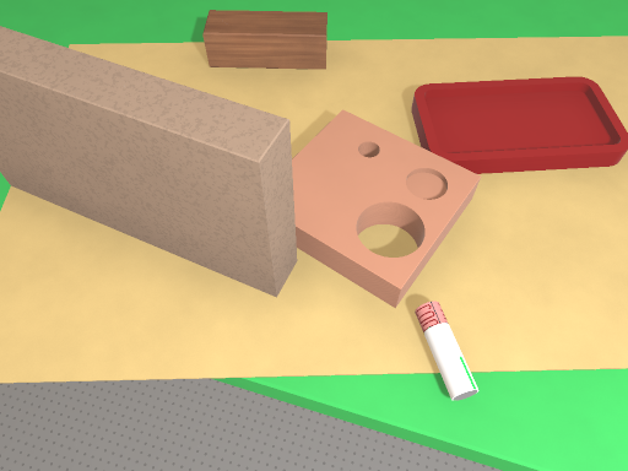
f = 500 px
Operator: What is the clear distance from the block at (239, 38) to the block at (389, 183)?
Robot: About 3.7 inches.
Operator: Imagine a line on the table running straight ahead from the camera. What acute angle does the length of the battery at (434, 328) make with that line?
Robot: About 15°.
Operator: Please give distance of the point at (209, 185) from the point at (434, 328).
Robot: About 7.0 inches.
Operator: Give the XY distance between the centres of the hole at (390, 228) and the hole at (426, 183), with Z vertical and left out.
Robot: About 2.2 inches.
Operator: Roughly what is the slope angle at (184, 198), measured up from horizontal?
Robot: About 90°.
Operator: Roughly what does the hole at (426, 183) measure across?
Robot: About 1.3 inches.
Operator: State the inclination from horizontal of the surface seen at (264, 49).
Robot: About 90°.
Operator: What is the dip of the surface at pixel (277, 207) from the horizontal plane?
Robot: About 90°.
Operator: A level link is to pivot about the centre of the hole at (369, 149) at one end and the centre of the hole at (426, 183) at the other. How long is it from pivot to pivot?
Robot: About 2.2 inches.
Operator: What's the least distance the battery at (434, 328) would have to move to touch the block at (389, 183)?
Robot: About 0.5 inches.
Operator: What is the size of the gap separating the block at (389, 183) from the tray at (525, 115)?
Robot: About 0.3 inches.
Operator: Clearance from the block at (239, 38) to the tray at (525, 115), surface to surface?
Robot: About 3.9 inches.
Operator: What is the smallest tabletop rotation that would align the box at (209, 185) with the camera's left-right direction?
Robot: About 25°.
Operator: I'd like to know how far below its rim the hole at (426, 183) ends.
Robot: About 0.2 inches.
